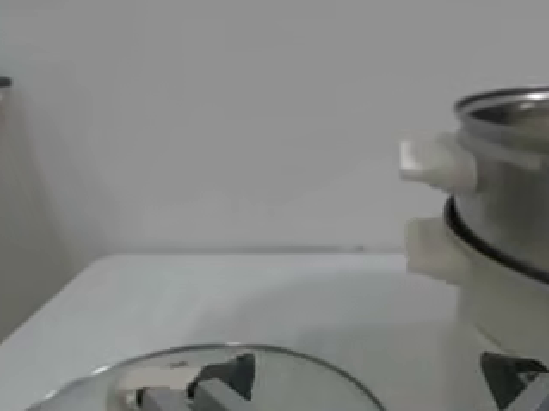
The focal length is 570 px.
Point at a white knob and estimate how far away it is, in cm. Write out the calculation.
Pixel: (436, 162)
Opposite edges: (400, 164), (475, 164)
Apparent span = 475 - 400 = 75 px
True span: about 4.5 cm
Depth = focal length * true span / apparent span = 570 * 4.5 / 75 = 34.2 cm
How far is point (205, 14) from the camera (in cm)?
62.7
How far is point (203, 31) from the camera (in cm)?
63.4
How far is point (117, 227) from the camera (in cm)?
72.1
